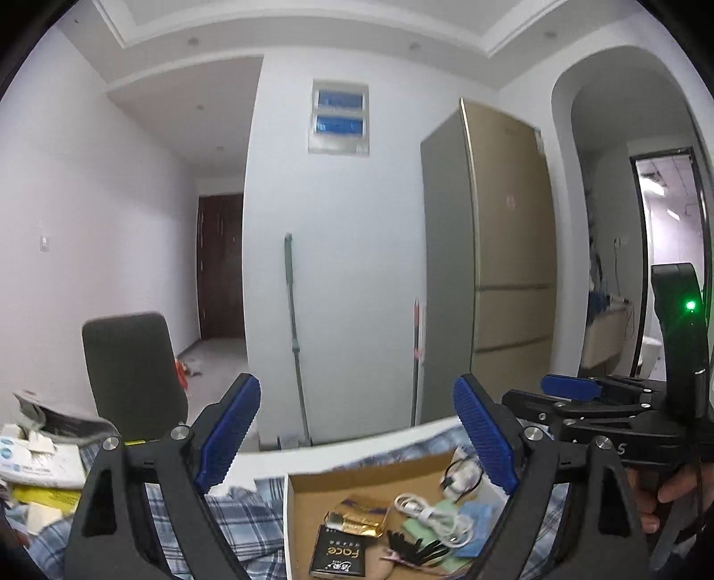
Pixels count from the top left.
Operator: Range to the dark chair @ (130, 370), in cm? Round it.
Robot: 67 centimeters.
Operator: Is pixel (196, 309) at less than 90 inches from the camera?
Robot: Nope.
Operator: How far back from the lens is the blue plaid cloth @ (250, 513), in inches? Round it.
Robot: 9 inches.
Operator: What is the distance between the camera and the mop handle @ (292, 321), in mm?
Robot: 1300 millimeters.
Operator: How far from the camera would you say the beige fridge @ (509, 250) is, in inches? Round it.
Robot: 39 inches.
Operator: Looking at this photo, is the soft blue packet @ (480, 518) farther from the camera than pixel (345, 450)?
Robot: Nope.
